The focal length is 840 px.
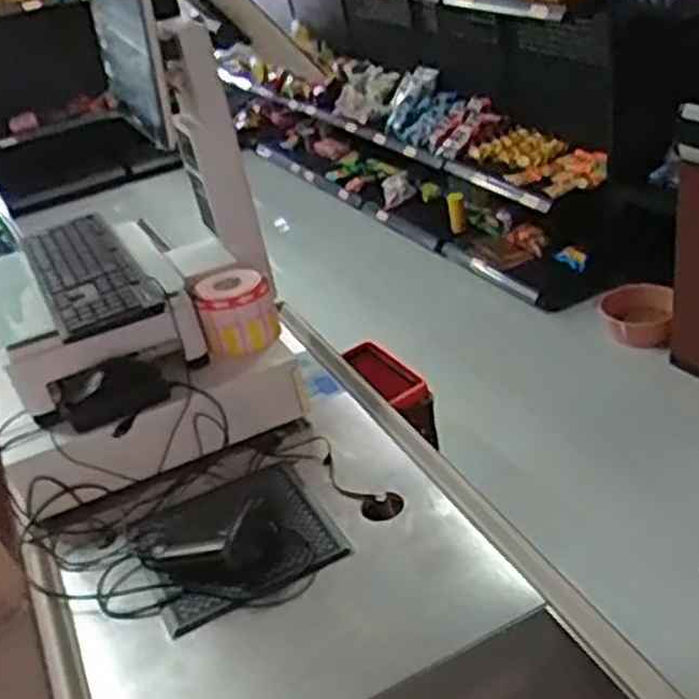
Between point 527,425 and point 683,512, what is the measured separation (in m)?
0.507

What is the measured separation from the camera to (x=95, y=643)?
98.5cm

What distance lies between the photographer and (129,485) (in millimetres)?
1195

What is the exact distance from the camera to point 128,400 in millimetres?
1197

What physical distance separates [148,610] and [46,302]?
447 mm

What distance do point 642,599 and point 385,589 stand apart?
117.4 cm

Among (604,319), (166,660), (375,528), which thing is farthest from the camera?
(604,319)

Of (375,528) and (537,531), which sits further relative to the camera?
(537,531)

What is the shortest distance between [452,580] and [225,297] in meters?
0.536

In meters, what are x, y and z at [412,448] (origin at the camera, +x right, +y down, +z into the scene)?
(0.089, 0.142, 1.177)

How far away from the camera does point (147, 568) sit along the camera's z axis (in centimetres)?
106.7

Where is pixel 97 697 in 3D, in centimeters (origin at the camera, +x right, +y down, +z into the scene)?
(-27.6, 38.4, 92.5)

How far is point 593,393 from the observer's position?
2390mm

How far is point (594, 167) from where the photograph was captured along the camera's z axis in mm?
2724

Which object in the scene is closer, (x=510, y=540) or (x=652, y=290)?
(x=510, y=540)

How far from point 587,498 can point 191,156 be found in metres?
1.503

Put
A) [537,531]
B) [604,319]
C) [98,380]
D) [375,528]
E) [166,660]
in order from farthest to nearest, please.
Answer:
[604,319] > [537,531] > [98,380] > [375,528] > [166,660]

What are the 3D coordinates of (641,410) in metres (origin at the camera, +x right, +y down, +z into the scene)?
(0.842, 0.173, 2.339)

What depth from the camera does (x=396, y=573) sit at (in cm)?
101.0

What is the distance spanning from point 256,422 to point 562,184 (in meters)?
1.759

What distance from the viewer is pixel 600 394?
238.4 centimetres

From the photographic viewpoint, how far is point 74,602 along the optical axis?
3.415 ft

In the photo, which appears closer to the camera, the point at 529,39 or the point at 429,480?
the point at 429,480
